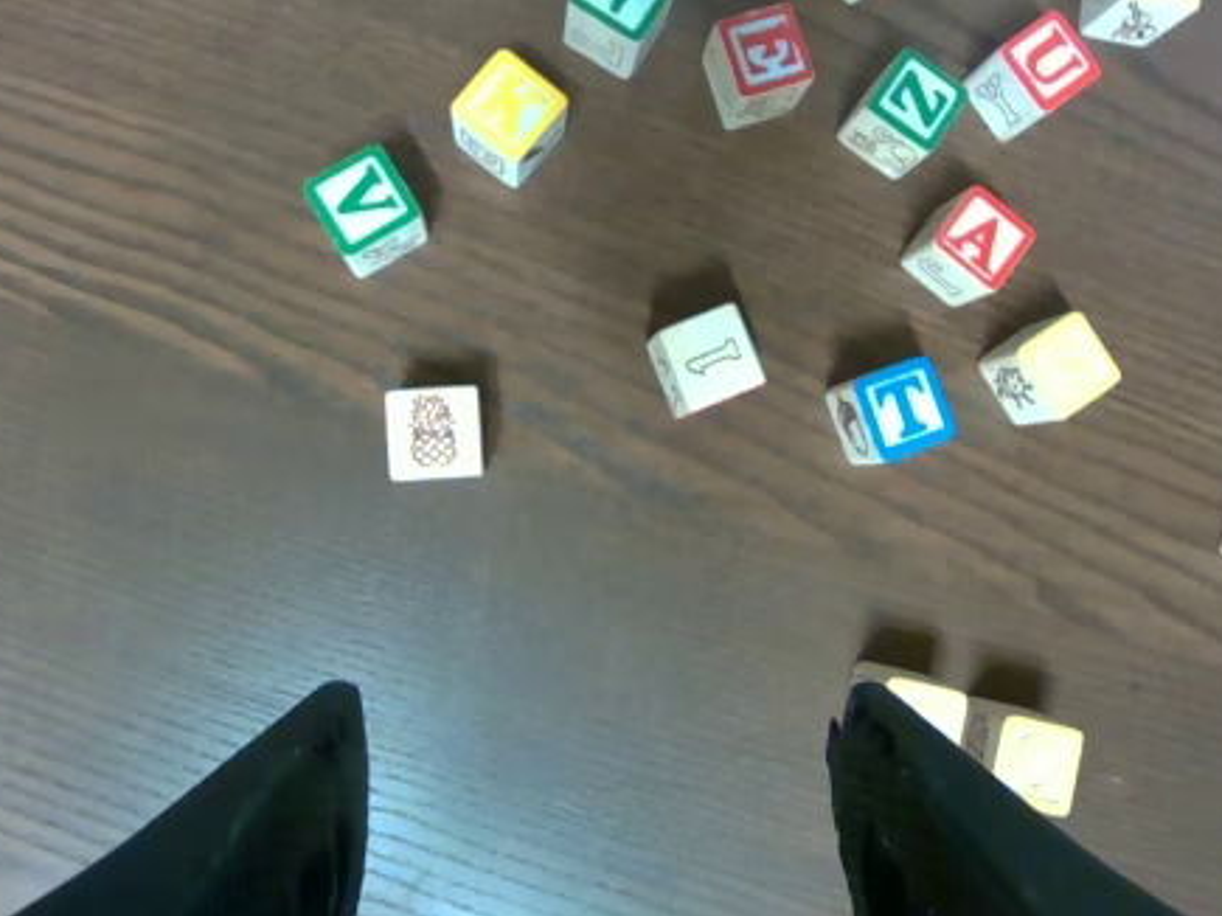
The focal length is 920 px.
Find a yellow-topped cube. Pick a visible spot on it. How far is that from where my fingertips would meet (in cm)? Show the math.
Where the fingertips would meet: at (583, 738), depth: about 9.5 cm
Yellow-topped cube: at (509, 113), depth: about 31.3 cm
Ahead = object depth - fingertip depth = 31.3 - 9.5 = 21.8 cm
Right of the fingertips: about -2.7 cm
Down from the fingertips: about -13.7 cm
Distance = sqrt(ahead^2 + right^2 + down^2) = sqrt(21.8^2 + (-2.7)^2 + (-13.7)^2) = 25.9 cm
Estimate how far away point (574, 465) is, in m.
0.335
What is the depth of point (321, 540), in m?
0.325
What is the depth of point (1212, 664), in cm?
35.2
